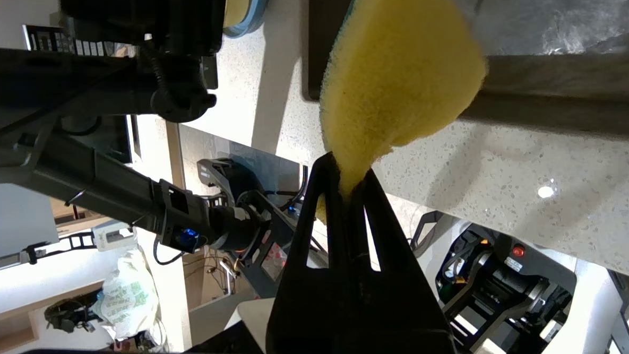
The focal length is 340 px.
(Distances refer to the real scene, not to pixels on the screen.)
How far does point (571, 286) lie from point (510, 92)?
762 millimetres

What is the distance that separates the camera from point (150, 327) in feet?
5.602

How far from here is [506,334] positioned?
3.502 feet

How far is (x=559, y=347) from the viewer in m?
0.870

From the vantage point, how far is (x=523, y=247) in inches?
33.79

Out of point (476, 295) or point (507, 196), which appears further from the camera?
point (476, 295)

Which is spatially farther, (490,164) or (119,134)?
(119,134)

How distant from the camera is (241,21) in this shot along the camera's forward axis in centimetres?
58.5

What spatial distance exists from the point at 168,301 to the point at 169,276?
0.494 ft

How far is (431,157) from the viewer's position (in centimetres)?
36.0

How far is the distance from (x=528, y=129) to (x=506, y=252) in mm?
753

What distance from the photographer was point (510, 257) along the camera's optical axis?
90.8cm

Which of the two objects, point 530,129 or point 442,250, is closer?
point 530,129

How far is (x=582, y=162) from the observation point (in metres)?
0.259

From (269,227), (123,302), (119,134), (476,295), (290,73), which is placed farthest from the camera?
(123,302)

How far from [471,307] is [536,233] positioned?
804mm

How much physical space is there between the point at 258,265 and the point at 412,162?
0.413m

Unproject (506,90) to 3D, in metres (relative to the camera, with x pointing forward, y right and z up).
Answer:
(0.327, 0.182, 0.082)

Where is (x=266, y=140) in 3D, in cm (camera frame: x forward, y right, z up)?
(62.4, -8.9, 6.7)

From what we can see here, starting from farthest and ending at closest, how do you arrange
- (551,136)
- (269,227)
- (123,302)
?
1. (123,302)
2. (269,227)
3. (551,136)

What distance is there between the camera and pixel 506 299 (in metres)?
0.955

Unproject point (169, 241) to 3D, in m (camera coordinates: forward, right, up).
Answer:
(0.517, -0.223, -0.099)

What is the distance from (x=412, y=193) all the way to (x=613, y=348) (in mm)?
876
